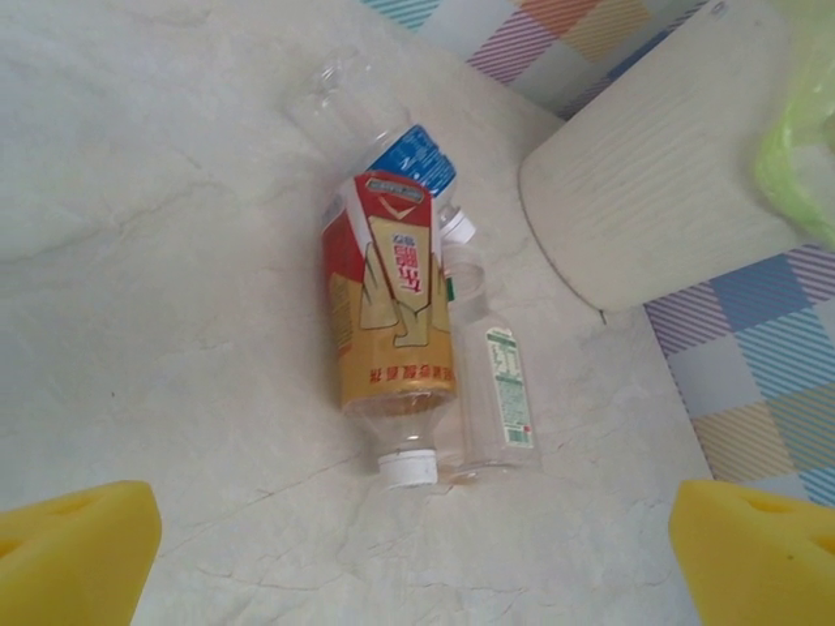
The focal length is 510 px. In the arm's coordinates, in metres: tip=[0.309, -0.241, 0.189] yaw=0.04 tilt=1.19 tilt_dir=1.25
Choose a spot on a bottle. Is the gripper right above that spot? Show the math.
Bottle: pixel (346, 110)
Where the gripper would land: (125, 588)
Offset right in the picture ≈ 0.040 m
Offset up in the picture ≈ 0.280 m
Picture right, in the arm's axes = (cos(yaw), sin(yaw)) = (cos(0.04), sin(0.04)) = (0.999, 0.040)
Picture up, in the arm's axes = (-sin(yaw), cos(yaw)) = (-0.040, 0.999)
Move = offset right × picture right + offset up × picture up = 0.040 × (0.999, 0.040) + 0.280 × (-0.040, 0.999) = (0.029, 0.281) m
New position = tip + move = (0.309, -0.241) + (0.029, 0.281) = (0.338, 0.040) m
Distance to move = √(0.029² + 0.281²) = 0.282 m
Lined up (within 0.02 m)? 0.282 ≥ 0.02, so no
